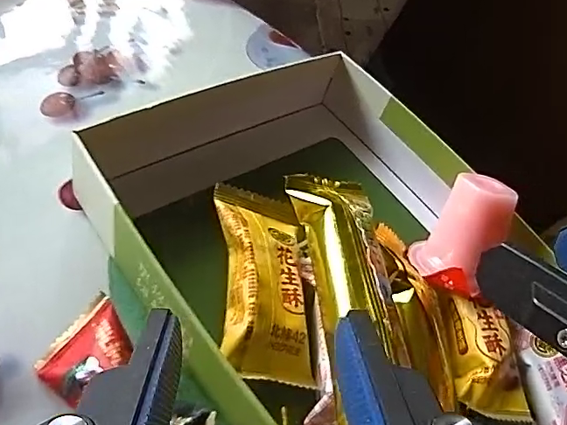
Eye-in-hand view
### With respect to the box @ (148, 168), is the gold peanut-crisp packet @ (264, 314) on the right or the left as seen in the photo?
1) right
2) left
1) right

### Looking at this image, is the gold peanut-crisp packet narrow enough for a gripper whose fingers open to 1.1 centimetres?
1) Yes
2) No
2) No

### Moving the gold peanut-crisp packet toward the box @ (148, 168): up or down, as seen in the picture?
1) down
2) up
2) up

